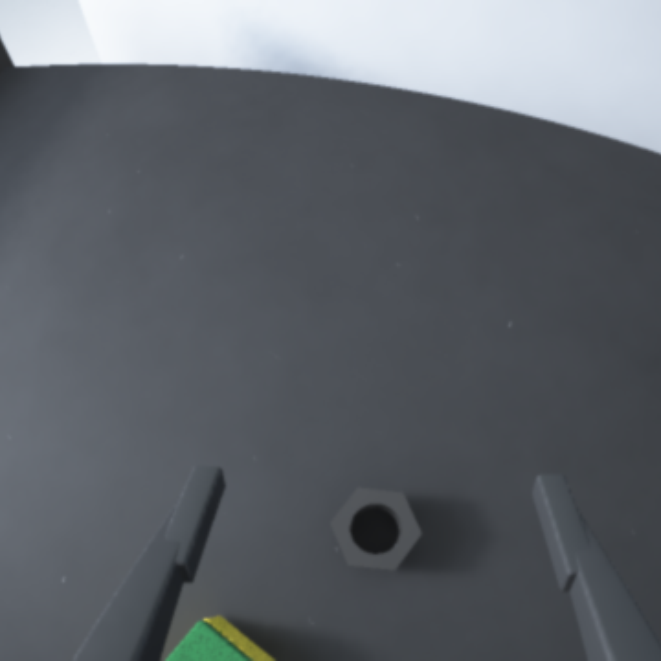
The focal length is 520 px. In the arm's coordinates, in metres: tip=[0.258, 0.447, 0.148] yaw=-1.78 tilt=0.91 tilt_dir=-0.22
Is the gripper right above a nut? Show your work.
Nut: at (384, 500)
Going straight down, the gripper lands at: (371, 525)
Offset right in the image ≈ 0.006 m
Offset up in the image ≈ 0.011 m
Image right, in the arm's axes = (cos(yaw), sin(yaw)) = (cos(-1.78), sin(-1.78)) = (-0.208, -0.978)
Image up, in the arm's axes = (-sin(yaw), cos(yaw)) = (0.978, -0.208)
Move = offset right × image right + offset up × image up = 0.006 × (-0.208, -0.978) + 0.011 × (0.978, -0.208) = (0.010, -0.008) m
New position = tip + move = (0.258, 0.447) + (0.010, -0.008) = (0.268, 0.439) m
Distance to move = √(0.010² + (-0.008)²) = 0.013 m
Lined up (within 0.02 m)? 0.013 < 0.02, so yes
